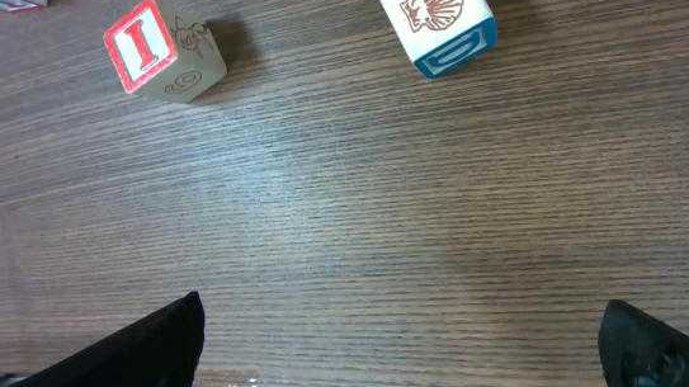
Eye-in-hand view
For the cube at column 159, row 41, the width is 4.4 cm.
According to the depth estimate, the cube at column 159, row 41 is 16.3 cm from the camera.
